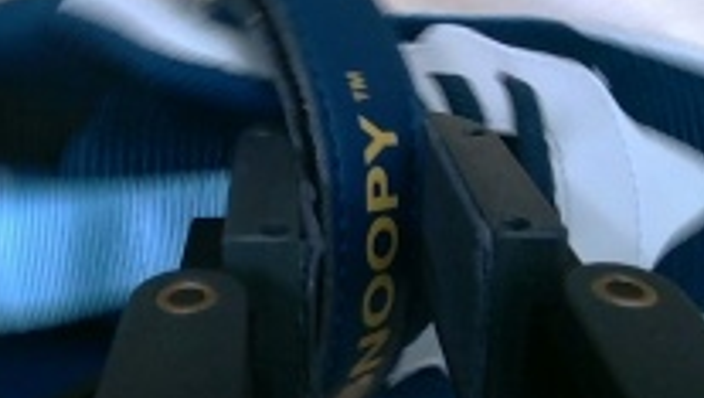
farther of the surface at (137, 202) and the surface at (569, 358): the surface at (137, 202)
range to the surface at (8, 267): 5.7 in
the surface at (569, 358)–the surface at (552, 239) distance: 0.4 in
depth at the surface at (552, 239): 3.0 in
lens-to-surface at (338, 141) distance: 3.5 in
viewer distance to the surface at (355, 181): 3.5 in
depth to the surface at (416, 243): 3.8 in
